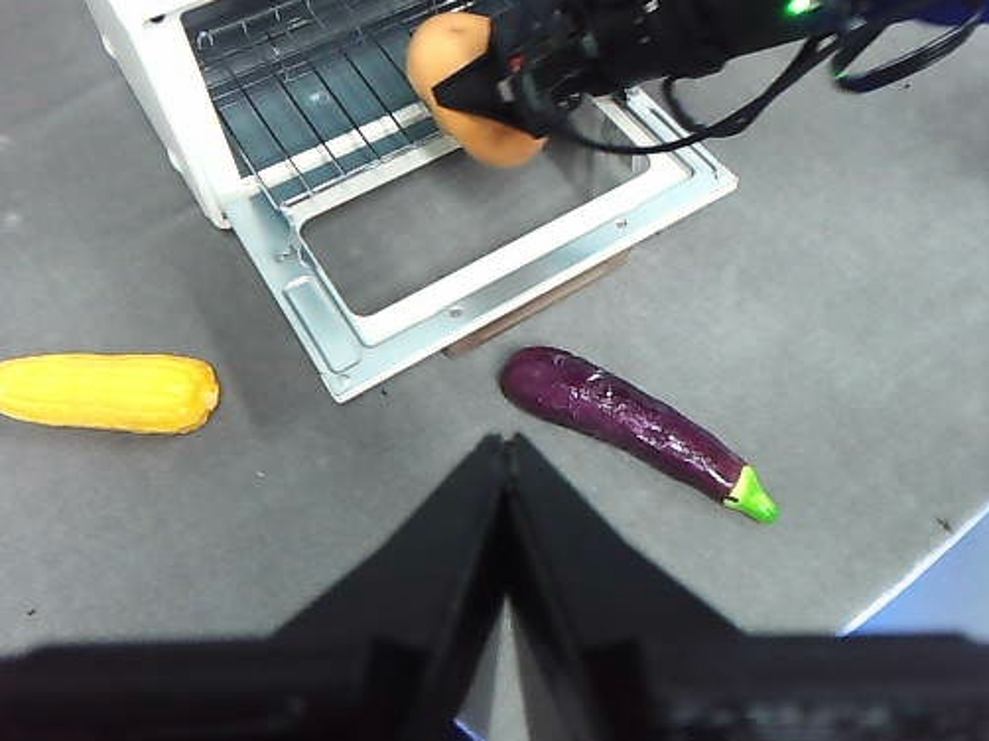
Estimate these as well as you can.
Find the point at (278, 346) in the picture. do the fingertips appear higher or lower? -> Lower.
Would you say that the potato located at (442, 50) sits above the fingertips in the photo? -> Yes.
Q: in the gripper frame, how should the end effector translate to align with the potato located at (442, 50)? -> Left 3.5 cm, up 1.9 cm.
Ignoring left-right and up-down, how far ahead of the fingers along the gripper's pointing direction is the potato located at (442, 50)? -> 40.4 cm.
